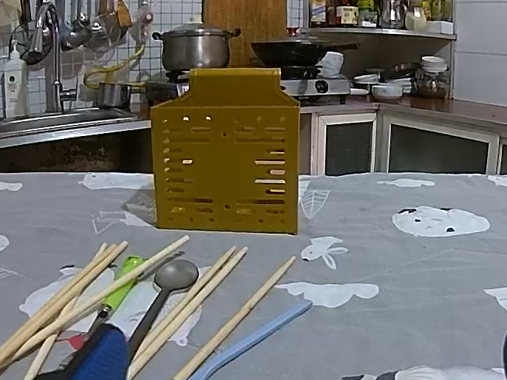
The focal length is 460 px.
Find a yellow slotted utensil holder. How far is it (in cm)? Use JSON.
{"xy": [225, 168], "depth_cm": 45.0}
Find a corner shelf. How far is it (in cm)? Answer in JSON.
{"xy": [379, 1], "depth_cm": 213.4}
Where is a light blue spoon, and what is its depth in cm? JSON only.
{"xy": [209, 364], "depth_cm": 25.2}
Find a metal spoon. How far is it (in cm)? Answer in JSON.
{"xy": [172, 279], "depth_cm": 34.2}
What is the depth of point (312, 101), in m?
1.678
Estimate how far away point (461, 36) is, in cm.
203.0
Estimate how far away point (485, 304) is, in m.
0.327
